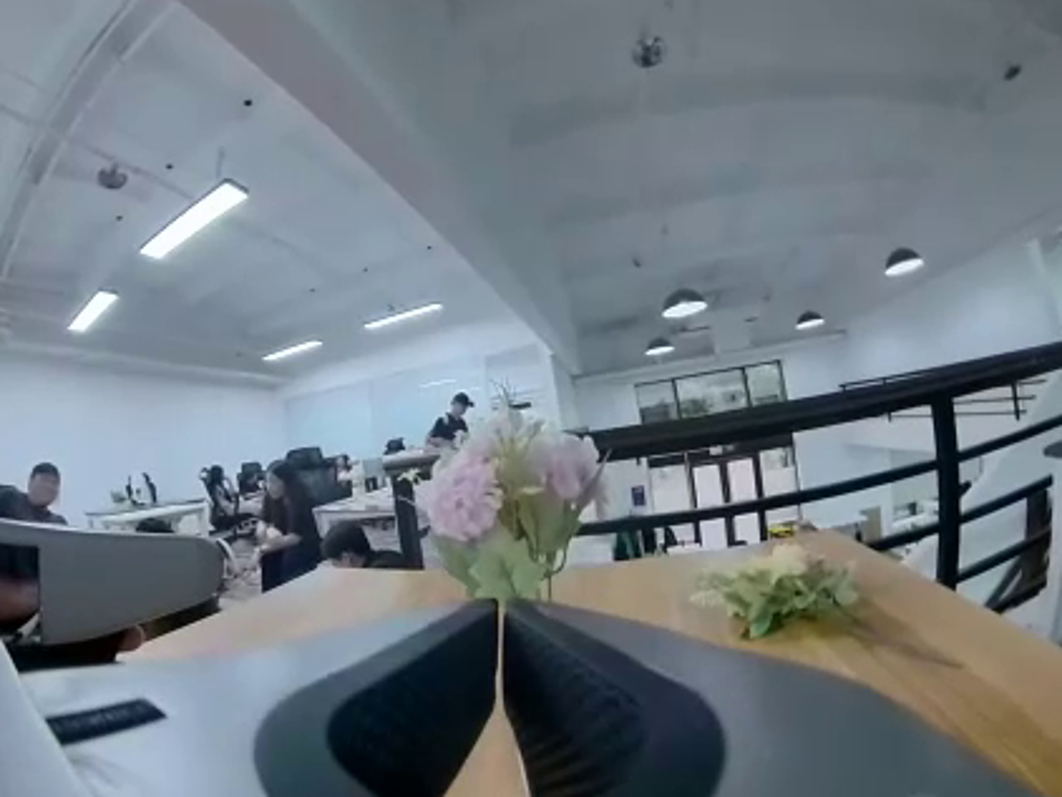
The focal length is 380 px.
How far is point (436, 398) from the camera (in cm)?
568.1
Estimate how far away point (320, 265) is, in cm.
451.5
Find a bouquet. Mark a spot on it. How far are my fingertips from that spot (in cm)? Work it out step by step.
Where the fingertips would meet: at (483, 581), depth ≈ 10.7 cm
Bouquet: at (504, 499), depth ≈ 21.2 cm
Ahead = object depth - fingertip depth = 21.2 - 10.7 = 10.5 cm
Right of the fingertips ≈ 0.6 cm
Down from the fingertips ≈ 0.1 cm
Distance = √(ahead² + right² + down²) = √(10.5² + 0.6² + 0.1²) = 10.5 cm
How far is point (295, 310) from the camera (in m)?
5.570
